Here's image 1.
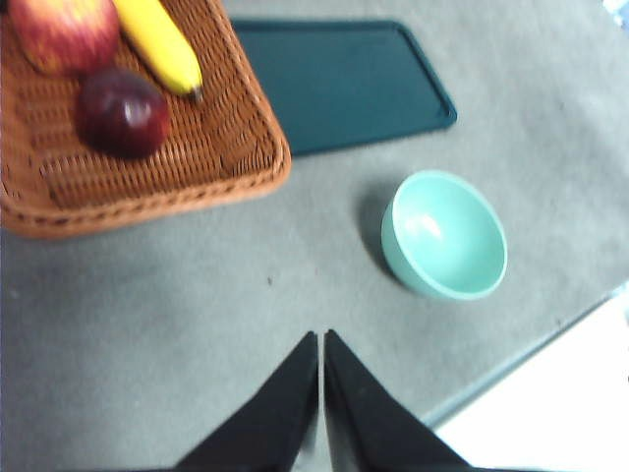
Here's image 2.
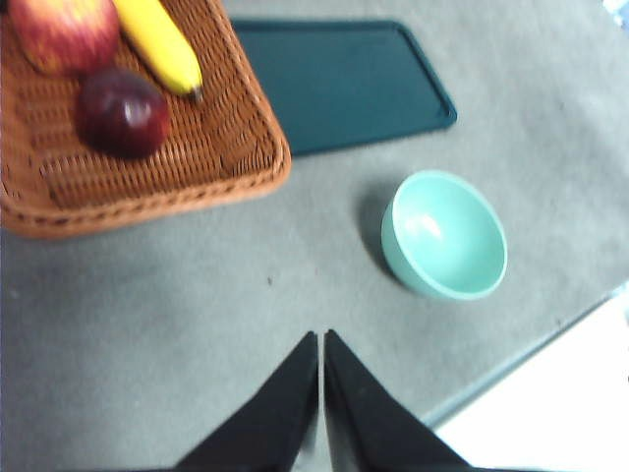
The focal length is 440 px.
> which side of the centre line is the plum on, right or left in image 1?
left
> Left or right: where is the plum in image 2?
left
